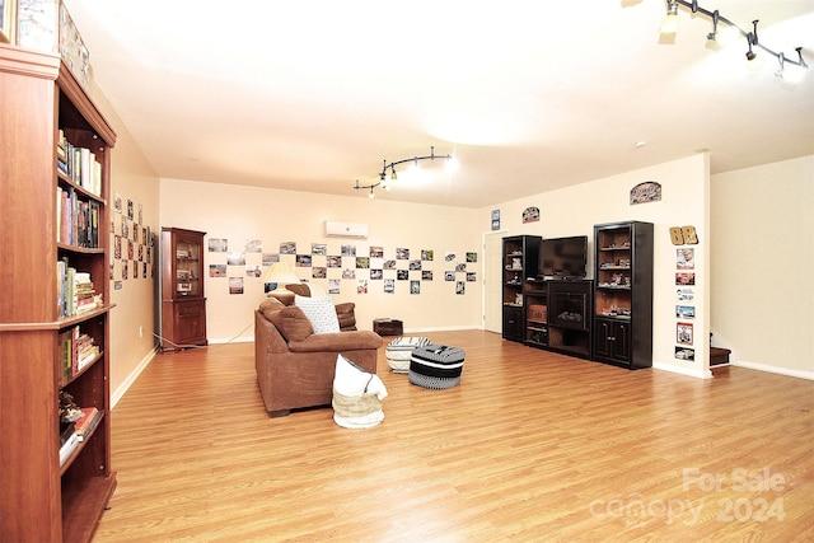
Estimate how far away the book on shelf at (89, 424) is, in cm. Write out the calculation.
Opposite edges: (93, 407), (80, 442)
Real size ≈ 18.0 cm
Size in the image = sqrt((93 - 80)^2 + (442 - 407)^2) = 37 px
Focal length ≈ 390 px
Depth = focal length * real size / size in the image = 390 * 18.0 / 37 = 189.7 cm
